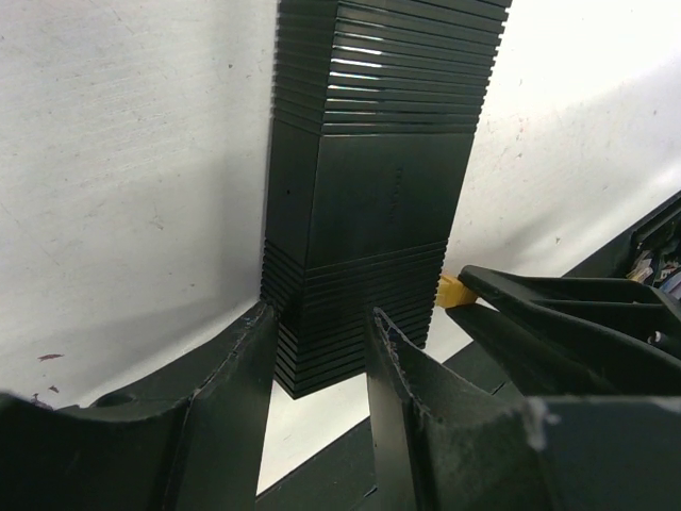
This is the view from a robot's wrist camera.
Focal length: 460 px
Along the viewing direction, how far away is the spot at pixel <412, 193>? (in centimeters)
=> 14.9 cm
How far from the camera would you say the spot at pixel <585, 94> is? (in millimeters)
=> 239 mm
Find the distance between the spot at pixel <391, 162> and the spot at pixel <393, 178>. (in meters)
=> 0.005 m
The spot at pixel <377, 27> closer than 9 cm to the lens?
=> No
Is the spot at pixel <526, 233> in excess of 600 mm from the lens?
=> No
